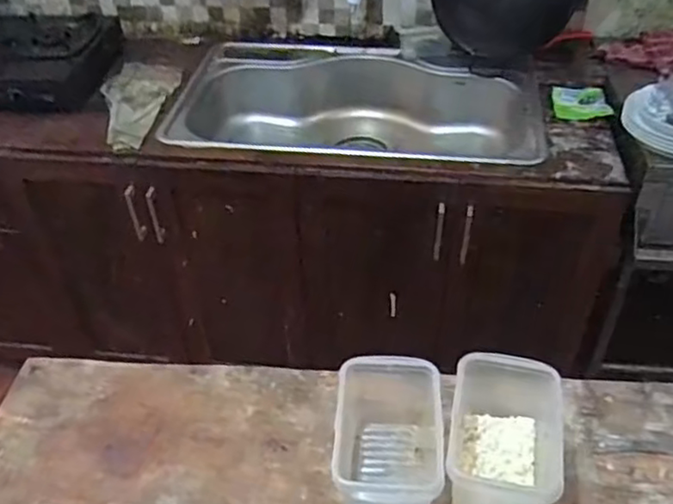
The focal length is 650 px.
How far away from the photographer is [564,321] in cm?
146.5

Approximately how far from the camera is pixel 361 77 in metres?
1.727

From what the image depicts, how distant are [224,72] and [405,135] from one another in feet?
1.670

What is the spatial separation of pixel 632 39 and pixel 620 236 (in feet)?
1.913

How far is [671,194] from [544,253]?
267mm

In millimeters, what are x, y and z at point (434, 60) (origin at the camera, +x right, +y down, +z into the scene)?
(252, -494, 1681)

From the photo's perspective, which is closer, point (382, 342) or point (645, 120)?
point (645, 120)

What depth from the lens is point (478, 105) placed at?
1.686m

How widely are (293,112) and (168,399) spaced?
3.705 ft

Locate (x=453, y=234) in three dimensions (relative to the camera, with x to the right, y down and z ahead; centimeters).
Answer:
(24.5, -3.7, 135.8)

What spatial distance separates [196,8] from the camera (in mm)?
1749

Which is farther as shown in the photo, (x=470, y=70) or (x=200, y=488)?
(x=470, y=70)

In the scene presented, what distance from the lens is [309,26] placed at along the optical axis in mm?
1723

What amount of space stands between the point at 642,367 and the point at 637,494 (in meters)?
1.013

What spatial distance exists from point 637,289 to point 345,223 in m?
0.708

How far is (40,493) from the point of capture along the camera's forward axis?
2.300ft

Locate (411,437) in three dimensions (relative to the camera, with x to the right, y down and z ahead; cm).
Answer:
(8.5, 21.0, 73.9)

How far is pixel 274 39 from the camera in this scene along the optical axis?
1763mm

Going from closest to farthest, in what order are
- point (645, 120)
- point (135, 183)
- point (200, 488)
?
point (200, 488) → point (645, 120) → point (135, 183)

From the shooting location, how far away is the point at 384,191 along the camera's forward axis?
1358 millimetres

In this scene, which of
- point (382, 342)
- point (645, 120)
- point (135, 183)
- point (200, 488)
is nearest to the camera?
point (200, 488)

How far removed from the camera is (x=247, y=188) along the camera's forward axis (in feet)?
4.663

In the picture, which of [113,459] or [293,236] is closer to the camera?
[113,459]
